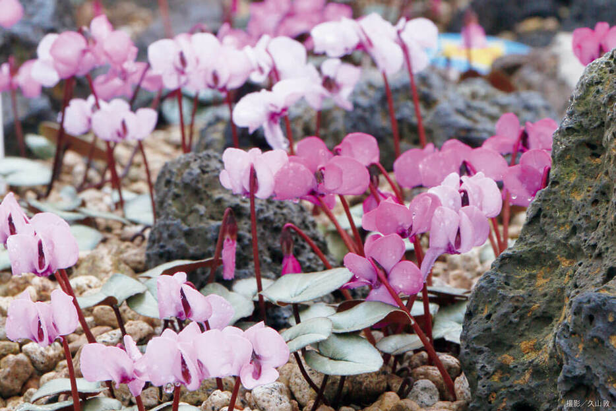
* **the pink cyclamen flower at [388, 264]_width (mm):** 19
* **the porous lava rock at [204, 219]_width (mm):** 53
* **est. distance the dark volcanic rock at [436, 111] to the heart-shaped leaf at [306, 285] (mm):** 185
